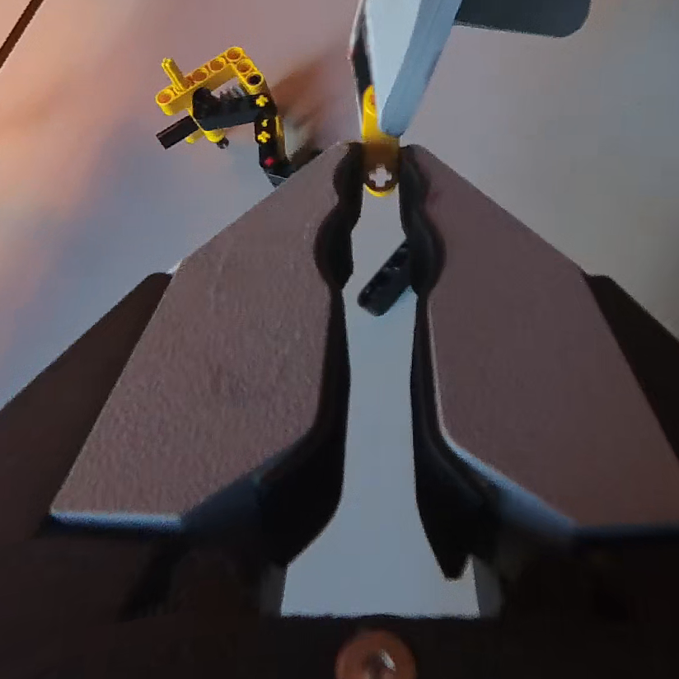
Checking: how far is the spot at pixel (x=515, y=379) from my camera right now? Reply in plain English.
Around 8.0 centimeters.
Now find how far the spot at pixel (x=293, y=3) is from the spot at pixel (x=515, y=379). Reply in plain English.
Just about 27.4 centimeters.
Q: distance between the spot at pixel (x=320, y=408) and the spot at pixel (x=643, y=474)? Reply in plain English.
About 3.5 centimeters.
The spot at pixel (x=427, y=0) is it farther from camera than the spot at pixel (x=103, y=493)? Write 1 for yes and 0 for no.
1
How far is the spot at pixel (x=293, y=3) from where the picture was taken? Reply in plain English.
I'd estimate 29.5 centimeters.
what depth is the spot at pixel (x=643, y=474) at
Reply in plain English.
Looks like 7.1 centimeters.
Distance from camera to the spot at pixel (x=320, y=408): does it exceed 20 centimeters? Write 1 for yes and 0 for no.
0
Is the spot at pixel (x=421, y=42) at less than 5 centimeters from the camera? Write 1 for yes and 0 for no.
0
